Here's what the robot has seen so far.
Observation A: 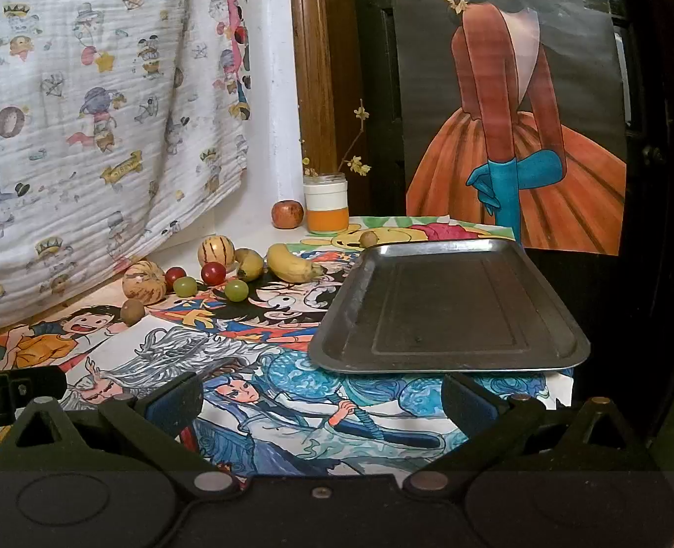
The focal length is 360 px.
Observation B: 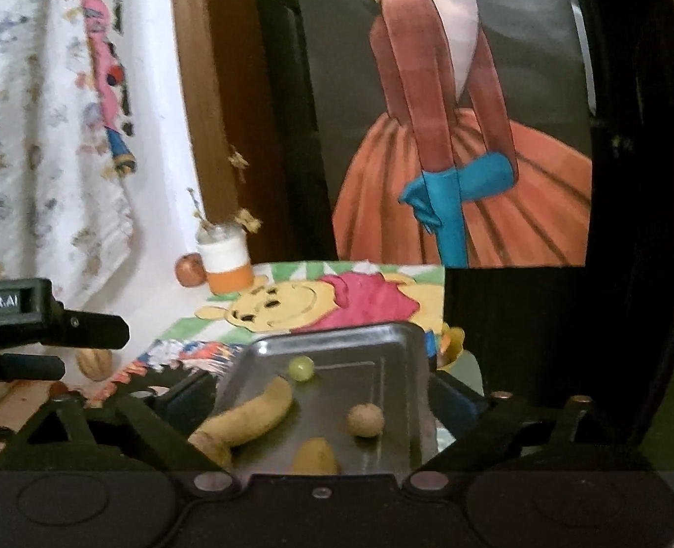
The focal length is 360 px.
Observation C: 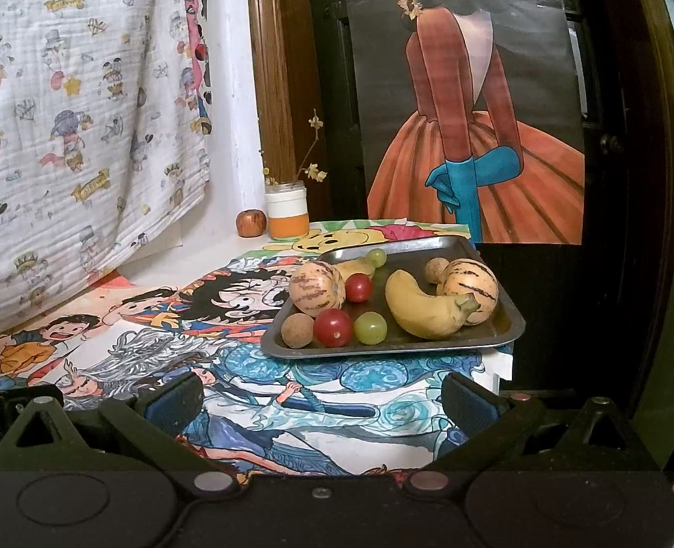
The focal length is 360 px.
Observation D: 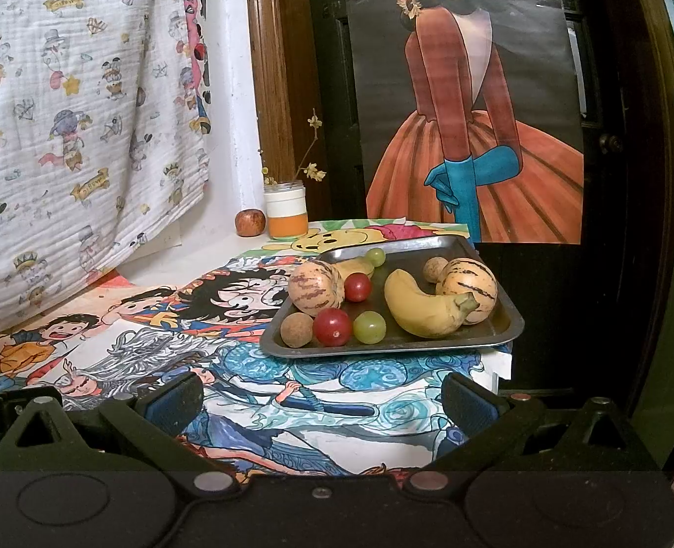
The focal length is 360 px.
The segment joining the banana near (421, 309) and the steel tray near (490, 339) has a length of 5.4 centimeters.
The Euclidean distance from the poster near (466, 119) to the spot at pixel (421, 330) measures 76.7 centimeters.
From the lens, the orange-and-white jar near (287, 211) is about 69.6 centimeters away.
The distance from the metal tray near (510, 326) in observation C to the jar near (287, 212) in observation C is 52.2 centimeters.
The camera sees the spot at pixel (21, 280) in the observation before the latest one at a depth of 31.4 centimeters.
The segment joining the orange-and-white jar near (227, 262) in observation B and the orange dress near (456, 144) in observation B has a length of 50.8 centimeters.
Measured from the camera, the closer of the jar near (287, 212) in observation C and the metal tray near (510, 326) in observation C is the metal tray.
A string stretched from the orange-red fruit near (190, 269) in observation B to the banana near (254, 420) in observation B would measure 42.6 centimeters.
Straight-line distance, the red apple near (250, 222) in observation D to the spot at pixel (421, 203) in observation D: 44.7 centimeters.
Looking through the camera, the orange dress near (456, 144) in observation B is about 70.4 centimeters away.
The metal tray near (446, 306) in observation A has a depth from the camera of 33.4 centimeters.
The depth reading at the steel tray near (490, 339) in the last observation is 23.8 centimeters.
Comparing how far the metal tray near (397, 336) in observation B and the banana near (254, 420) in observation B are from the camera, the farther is the metal tray.
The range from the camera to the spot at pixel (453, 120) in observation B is 68.6 centimeters.
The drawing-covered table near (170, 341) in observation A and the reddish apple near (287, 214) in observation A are 48.1 centimeters apart.
